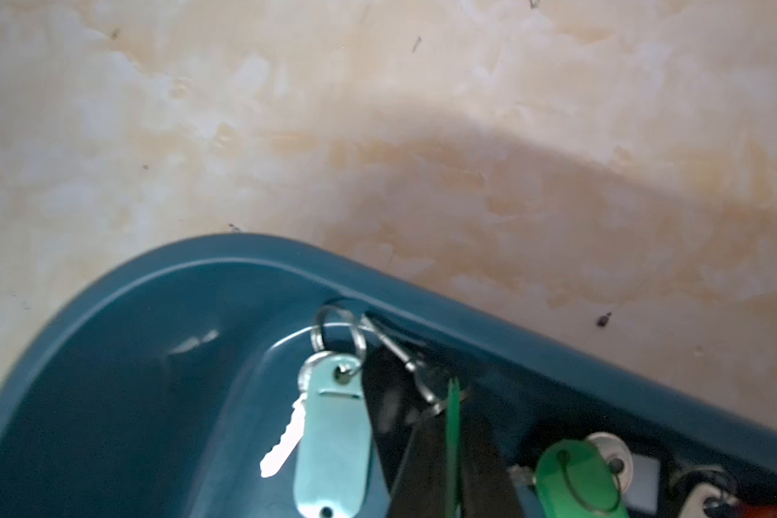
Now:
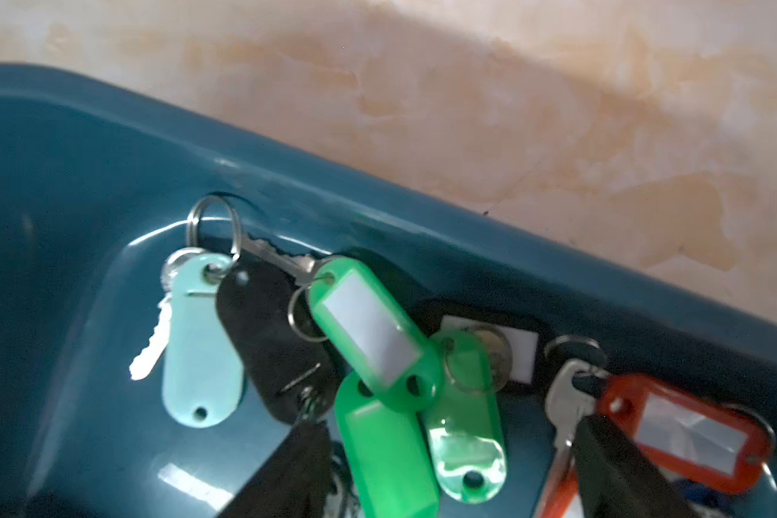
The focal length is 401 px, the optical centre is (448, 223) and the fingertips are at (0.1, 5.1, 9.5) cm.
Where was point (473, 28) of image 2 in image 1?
[595, 136]
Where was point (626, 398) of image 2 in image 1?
out of view
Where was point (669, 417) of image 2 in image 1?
out of view
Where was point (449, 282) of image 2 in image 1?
[570, 403]
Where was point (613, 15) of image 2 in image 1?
[731, 127]
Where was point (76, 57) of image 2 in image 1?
[238, 153]
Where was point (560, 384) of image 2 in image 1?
[689, 512]
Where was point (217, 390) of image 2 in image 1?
[342, 490]
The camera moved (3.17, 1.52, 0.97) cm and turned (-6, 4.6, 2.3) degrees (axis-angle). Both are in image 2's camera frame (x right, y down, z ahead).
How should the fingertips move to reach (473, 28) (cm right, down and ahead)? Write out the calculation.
Match in image 1: (595, 136)
Lens distortion: small
Without the rotation = (595, 136) rotated by (6, -4.6, -2.3) degrees = (559, 88)
Parallax in x = 559 - 473 = 86 px
Pixels from centre = 559 - 448 = 111 px
Depth = (focal length * move right - pixels from centre * move ahead) / parallax = (401 * 3.17 - 111 * 0.97) / 86 = (1271.17 - 107.67) / 86 = 1163.5 / 86 = 13.5 cm
Right of the camera ~ 0.8 cm
Down from the camera ~ -6.1 cm
From the fingertips = (right, down, depth) - fingertips = (0.8, -6.1, 13.5) - (0.1, 5.1, 9.5) = (0.7, -11.2, 4.0) cm
Between the fingers? no
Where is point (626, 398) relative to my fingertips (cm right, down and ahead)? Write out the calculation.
Match in image 1: out of view, so can't triangulate
Depth ~ 11.8 cm
Right of the camera ~ 5.2 cm
Down from the camera ~ 4.8 cm
From the fingertips = (right, down, depth) - fingertips = (5.2, 4.8, 11.8) - (0.1, 5.1, 9.5) = (5.1, -0.3, 2.3) cm
Between the fingers? no
